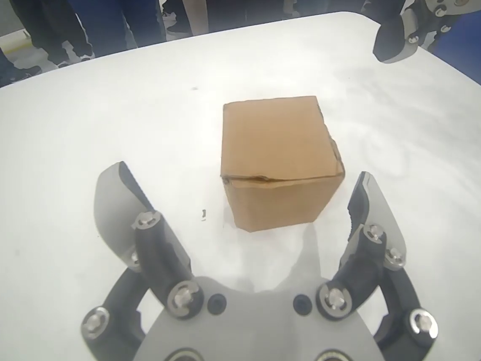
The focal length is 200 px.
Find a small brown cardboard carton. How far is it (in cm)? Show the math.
Position in the image: (279, 162)
Endpoints: (220, 170), (338, 151)
Size in pixels = √((338 - 220)² + (170 - 151)²) = 120 px
Actual size ≈ 8.1 cm
Distance = focal length × actual size / size in pixels = 200 × 8.1 / 120 = 13.5 cm
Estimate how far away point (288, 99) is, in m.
0.167
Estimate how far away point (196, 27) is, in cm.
134.2
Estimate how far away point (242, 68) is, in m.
0.351
